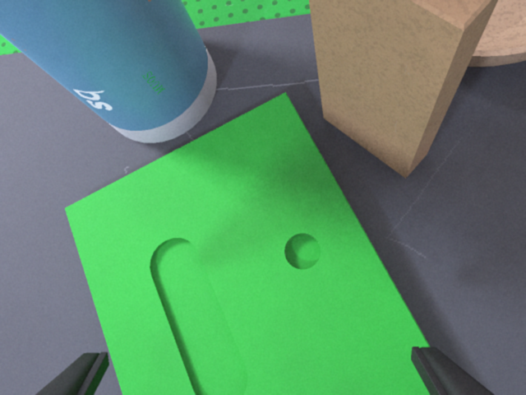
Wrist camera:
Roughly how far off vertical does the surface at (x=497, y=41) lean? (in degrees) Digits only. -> 65
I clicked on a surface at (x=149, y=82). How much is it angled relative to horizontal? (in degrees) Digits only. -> 90
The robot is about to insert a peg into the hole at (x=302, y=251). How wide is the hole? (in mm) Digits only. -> 15
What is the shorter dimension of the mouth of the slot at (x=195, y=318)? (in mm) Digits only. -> 23
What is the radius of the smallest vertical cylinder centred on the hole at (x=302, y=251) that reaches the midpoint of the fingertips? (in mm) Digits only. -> 41
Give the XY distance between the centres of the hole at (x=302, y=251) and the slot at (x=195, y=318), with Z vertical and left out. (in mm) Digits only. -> 53
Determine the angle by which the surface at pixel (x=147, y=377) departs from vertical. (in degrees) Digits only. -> 90
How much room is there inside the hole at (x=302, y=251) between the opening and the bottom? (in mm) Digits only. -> 4
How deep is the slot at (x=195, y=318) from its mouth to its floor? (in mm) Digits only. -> 3
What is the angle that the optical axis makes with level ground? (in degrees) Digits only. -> 71
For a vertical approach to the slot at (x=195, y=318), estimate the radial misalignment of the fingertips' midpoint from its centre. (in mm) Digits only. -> 35
